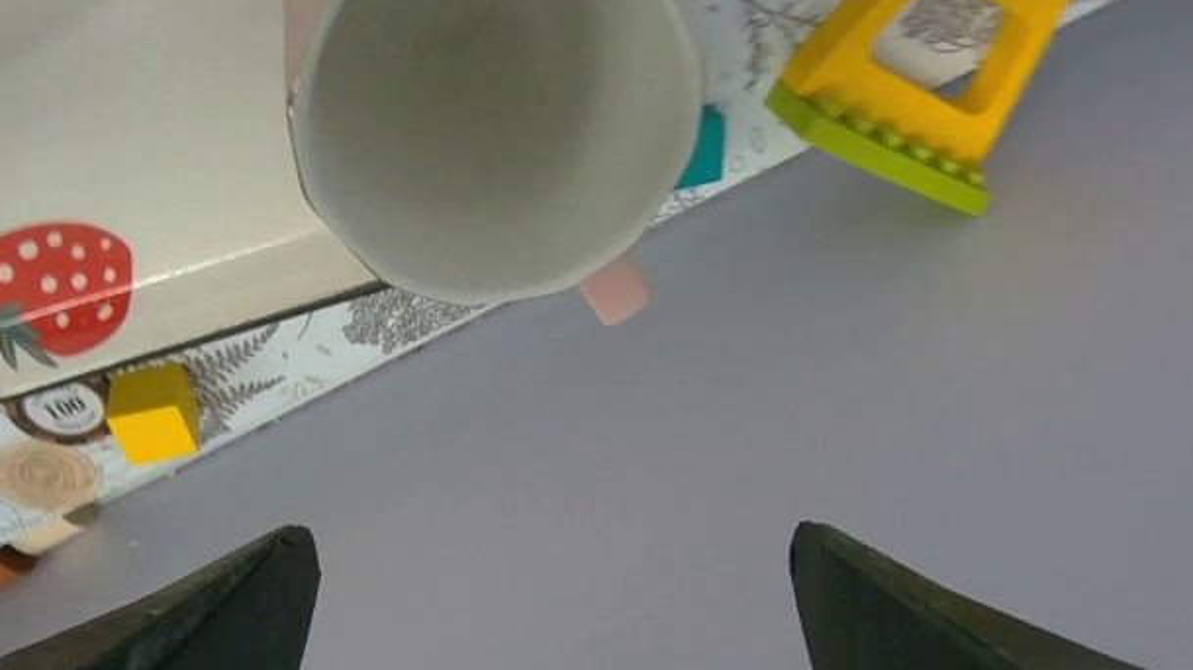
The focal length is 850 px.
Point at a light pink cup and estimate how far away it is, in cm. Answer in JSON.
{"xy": [510, 228], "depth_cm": 19.7}
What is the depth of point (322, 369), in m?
0.340
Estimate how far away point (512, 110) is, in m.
0.212
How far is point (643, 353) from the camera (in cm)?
34.3
